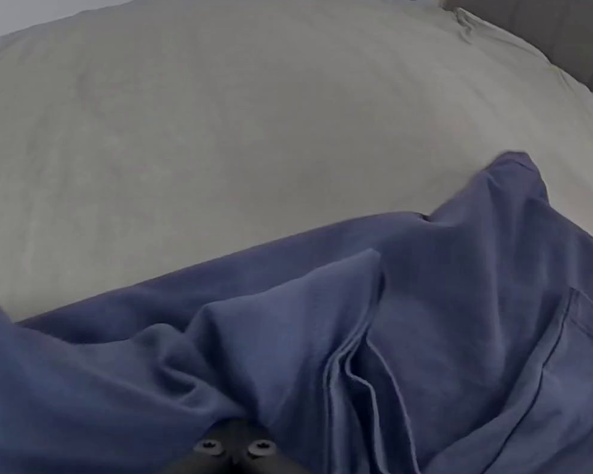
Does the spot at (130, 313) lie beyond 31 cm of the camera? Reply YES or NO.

NO.

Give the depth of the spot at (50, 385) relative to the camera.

~9.4 cm.

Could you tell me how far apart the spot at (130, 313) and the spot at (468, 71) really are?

~58.8 cm.

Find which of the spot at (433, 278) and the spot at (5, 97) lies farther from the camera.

The spot at (5, 97).

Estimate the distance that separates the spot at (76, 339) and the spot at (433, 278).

~17.1 cm.

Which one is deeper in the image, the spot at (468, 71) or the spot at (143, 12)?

The spot at (143, 12).

